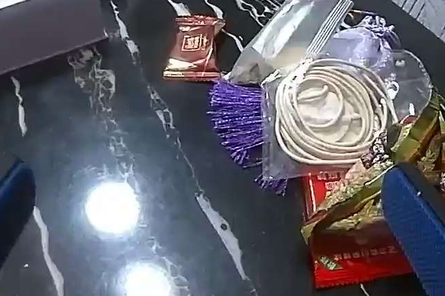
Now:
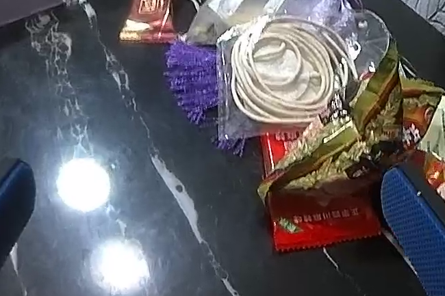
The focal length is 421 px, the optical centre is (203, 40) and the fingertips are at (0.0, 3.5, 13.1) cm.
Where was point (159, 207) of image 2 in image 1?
[204, 245]
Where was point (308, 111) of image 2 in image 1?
[349, 153]
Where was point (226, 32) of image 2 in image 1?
[270, 74]
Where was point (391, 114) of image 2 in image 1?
[432, 160]
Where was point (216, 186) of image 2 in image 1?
[260, 226]
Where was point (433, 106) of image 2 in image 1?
out of view
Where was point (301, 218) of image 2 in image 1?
[341, 256]
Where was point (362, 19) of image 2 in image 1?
[400, 58]
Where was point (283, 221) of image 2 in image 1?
[323, 259]
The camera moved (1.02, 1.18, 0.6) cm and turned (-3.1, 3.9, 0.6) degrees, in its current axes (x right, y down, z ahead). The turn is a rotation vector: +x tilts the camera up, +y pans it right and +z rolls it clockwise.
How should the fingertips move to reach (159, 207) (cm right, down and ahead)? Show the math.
Same point in image 1: (204, 245)
Lens distortion: too large to triangulate
Estimated depth: about 20.9 cm
Right of the camera: about -2.3 cm
Down from the camera: about 8.8 cm
From the fingertips = (right, down, depth) - fingertips = (-2.3, 8.8, 20.9) - (0.0, 3.5, 13.1) = (-2.3, 5.3, 7.8) cm
If I closed now, would that point be between the fingertips? no
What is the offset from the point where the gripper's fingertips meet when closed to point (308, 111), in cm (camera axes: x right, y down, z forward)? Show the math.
Same point in image 1: (349, 153)
Lens distortion: too large to triangulate
Estimated depth: about 23.4 cm
Right of the camera: about 6.0 cm
Down from the camera: about 4.1 cm
From the fingertips = (right, down, depth) - fingertips = (6.0, 4.1, 23.4) - (0.0, 3.5, 13.1) = (6.0, 0.6, 10.3) cm
If I closed now, would that point be between the fingertips? no
